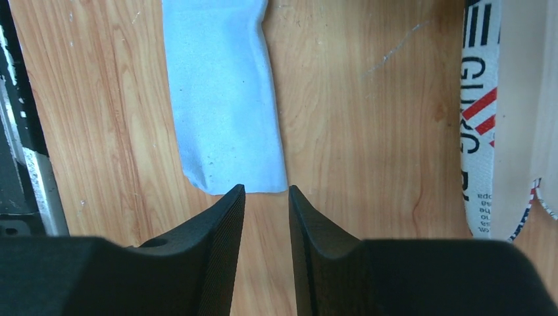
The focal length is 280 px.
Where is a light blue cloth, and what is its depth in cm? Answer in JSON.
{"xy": [216, 49], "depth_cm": 16.6}
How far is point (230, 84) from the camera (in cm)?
16.9
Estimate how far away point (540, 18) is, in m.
0.131
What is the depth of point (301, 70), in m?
0.162
